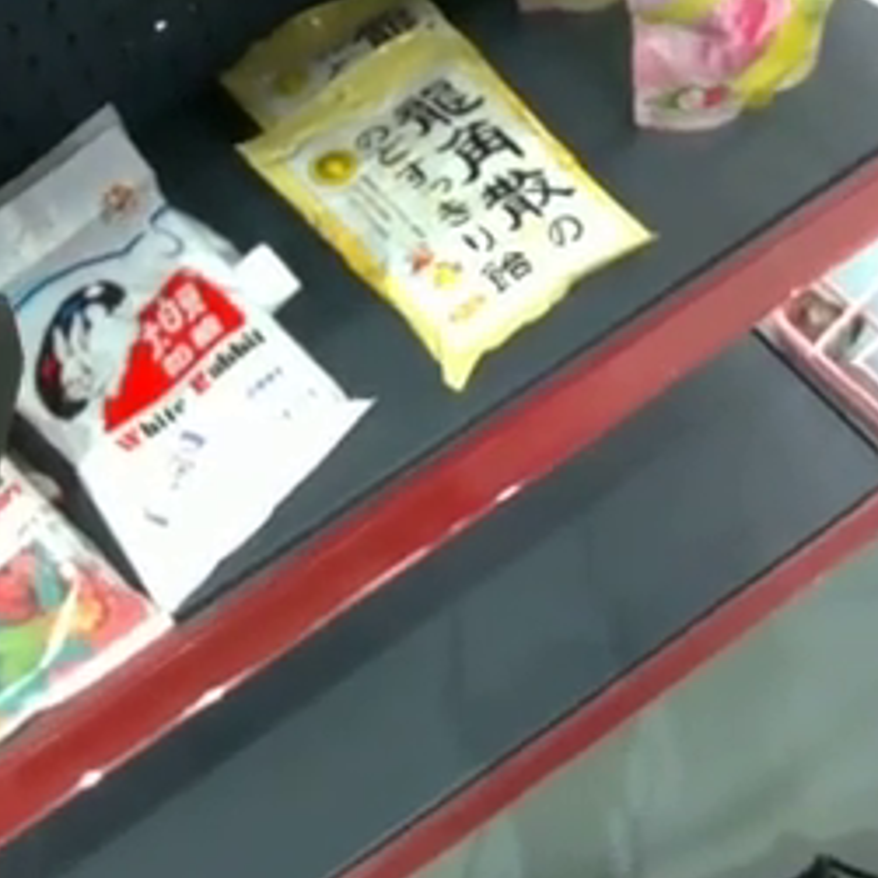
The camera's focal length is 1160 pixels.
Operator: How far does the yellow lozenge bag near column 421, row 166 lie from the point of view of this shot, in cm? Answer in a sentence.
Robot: From the viewpoint of this photo, the yellow lozenge bag near column 421, row 166 is 61.3 cm away.
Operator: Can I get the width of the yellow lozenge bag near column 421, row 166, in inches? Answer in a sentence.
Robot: The physical width of the yellow lozenge bag near column 421, row 166 comes out to 5.1 in.
